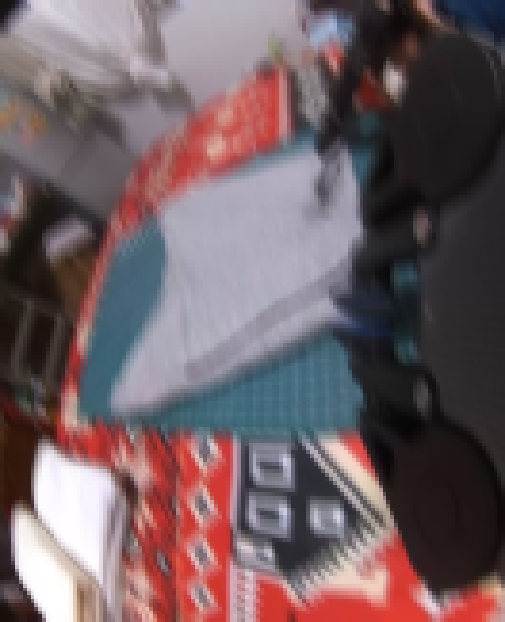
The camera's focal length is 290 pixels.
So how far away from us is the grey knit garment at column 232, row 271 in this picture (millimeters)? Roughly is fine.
about 228 mm
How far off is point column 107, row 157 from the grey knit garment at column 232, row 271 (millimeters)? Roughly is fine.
about 1645 mm
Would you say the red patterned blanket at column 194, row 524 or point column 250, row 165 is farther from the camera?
point column 250, row 165
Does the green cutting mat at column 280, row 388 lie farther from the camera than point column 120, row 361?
no
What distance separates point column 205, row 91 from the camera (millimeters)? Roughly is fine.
about 1174 mm
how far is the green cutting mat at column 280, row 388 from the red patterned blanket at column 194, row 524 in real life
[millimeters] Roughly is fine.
about 134 mm
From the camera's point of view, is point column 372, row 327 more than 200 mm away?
no
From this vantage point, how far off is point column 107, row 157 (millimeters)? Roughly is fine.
about 1298 mm
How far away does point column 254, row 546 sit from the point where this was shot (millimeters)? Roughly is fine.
about 146 mm
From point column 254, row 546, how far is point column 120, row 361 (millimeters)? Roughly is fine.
about 251 mm
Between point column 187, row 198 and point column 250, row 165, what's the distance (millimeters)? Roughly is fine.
about 87 mm
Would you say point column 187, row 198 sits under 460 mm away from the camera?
yes
